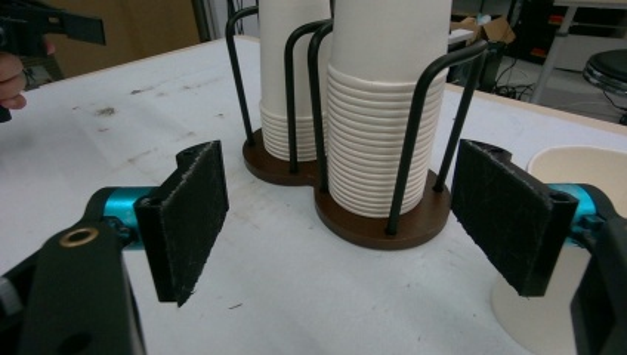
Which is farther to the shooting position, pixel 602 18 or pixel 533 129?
pixel 602 18

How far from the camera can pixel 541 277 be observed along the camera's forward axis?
0.229 ft

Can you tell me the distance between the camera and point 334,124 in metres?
0.210

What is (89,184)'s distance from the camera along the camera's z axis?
0.970 ft

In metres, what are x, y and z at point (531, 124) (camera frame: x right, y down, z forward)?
(0.244, -0.058, 0.357)

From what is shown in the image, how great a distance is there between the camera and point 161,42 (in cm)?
182.7

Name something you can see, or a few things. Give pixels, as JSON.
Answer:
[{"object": "cup", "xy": [568, 250]}]

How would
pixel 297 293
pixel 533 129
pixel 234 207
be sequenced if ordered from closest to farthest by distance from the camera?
pixel 297 293, pixel 234 207, pixel 533 129

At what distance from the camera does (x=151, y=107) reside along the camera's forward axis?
0.427 metres

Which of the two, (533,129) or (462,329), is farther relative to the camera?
(533,129)

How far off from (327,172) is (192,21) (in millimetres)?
2035

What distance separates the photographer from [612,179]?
0.162 meters

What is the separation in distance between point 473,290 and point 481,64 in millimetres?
139

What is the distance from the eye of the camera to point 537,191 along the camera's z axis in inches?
2.75

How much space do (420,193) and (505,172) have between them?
0.547 ft

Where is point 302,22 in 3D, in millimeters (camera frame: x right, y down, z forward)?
(-8, -111, 231)

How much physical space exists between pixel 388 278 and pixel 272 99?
6.50 inches

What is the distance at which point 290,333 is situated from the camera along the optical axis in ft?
0.589
